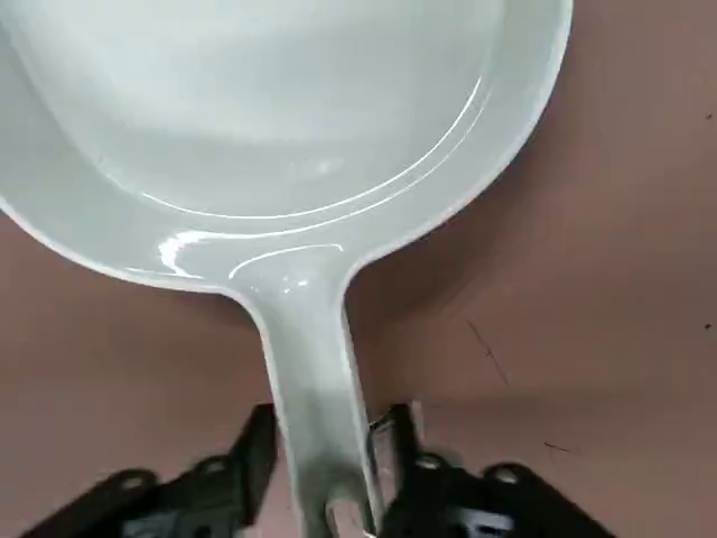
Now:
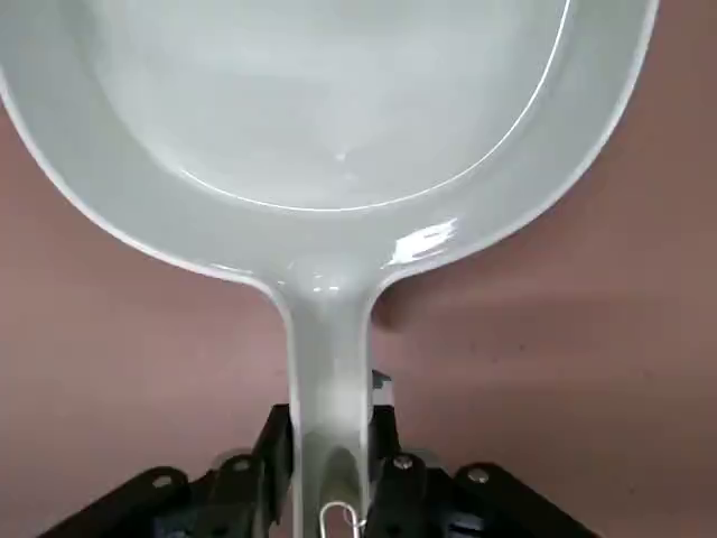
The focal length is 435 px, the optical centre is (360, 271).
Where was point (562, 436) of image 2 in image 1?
[605, 222]
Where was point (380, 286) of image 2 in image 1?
moved
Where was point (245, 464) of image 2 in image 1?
on the gripper
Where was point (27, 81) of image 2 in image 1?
out of view
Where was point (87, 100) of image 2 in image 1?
out of view
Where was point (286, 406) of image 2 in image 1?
on the gripper
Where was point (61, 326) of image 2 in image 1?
out of view
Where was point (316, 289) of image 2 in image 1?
moved
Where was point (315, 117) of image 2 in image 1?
out of view
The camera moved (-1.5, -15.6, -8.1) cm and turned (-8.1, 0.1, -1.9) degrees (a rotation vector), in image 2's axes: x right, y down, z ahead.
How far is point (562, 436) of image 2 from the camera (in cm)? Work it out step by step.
Same point in image 1: (605, 222)
Lens distortion: small
Without the rotation = (605, 222) rotated by (8.1, -0.1, 1.9) degrees = (613, 167)
Disparity in y = 167 - 436 = -269 px
Pixels from centre = 167 - 271 = -104 px
Depth = (focal length * move down - pixels from centre * move ahead) / disparity = (435 * (-15.6) - (-104) * (-8.1)) / (-269) = (-6786 - 842.4) / (-269) = -7628.4 / (-269) = 28.4 cm
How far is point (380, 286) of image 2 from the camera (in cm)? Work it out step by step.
Same point in image 1: it moved, so can't triangulate
Depth by eye: about 14.9 cm
